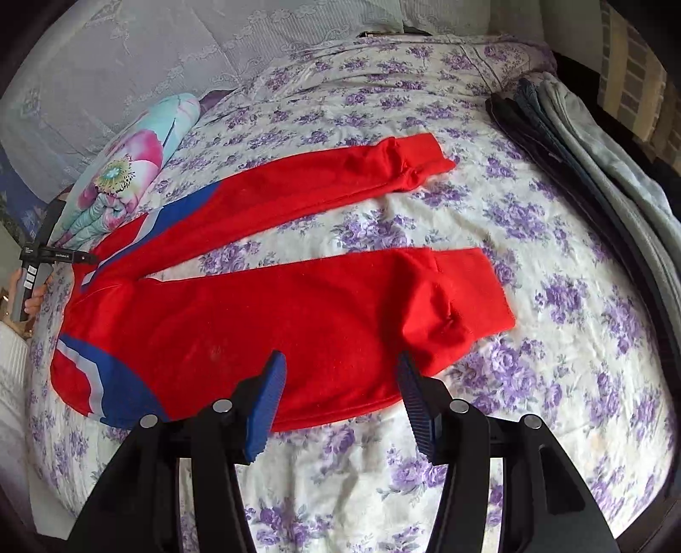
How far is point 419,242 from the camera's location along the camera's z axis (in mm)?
227

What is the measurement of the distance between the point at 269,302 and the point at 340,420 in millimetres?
112

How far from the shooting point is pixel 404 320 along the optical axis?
0.17m

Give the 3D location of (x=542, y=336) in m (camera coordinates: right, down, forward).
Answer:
(0.157, 0.036, 0.160)

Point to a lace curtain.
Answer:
[149, 55]

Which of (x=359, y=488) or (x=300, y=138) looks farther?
(x=300, y=138)

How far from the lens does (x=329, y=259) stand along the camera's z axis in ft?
0.71

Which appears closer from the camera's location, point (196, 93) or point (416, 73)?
point (416, 73)

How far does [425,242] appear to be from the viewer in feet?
0.74

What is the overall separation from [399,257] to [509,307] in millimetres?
100

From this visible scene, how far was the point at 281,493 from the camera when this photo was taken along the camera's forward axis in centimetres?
13.6

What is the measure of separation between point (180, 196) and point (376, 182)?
0.33m

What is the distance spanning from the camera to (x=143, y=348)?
0.716 feet

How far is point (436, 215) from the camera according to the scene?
239mm

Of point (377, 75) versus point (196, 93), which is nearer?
point (377, 75)

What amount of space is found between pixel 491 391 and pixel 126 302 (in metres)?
0.40

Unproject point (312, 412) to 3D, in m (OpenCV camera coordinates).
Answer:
(-0.021, 0.084, 0.165)

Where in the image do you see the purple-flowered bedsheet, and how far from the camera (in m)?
(532, 383), 0.145 m

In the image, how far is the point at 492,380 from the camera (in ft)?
0.51
